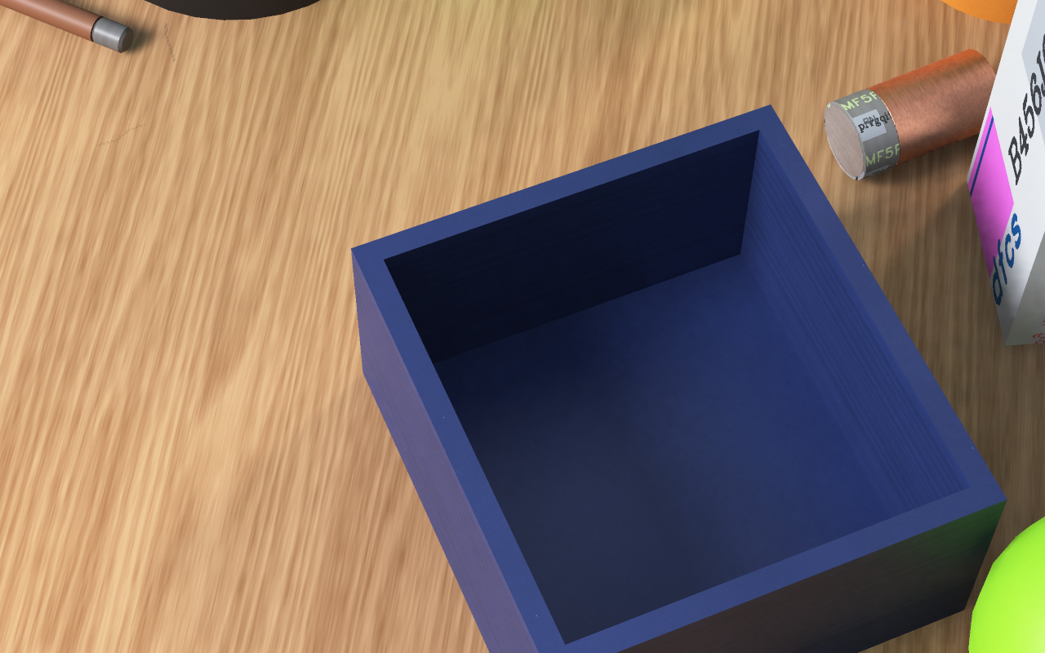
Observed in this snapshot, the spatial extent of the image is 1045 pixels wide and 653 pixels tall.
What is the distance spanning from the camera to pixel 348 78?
765 mm

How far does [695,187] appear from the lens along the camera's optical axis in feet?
2.24

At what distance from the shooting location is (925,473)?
2.101 ft

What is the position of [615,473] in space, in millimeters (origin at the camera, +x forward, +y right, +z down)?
(686, 27, 42)

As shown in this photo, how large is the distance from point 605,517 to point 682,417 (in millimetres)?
41

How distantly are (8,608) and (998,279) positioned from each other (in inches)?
12.05

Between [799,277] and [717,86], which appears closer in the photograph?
[799,277]

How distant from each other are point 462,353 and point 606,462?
2.20 inches

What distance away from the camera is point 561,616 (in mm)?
662

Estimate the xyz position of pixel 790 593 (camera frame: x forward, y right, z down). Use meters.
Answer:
(0.602, 0.068, 0.068)

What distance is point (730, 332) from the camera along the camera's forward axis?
71.2 cm

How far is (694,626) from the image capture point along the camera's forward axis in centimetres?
59.4

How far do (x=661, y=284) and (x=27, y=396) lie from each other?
19.3cm

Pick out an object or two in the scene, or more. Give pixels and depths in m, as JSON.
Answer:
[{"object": "battery", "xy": [909, 114], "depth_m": 0.729}]

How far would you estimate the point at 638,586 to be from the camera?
26.26 inches

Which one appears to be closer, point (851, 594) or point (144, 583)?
point (851, 594)

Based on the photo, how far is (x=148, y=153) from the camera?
29.47 inches

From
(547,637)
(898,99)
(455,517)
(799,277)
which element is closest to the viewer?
(547,637)
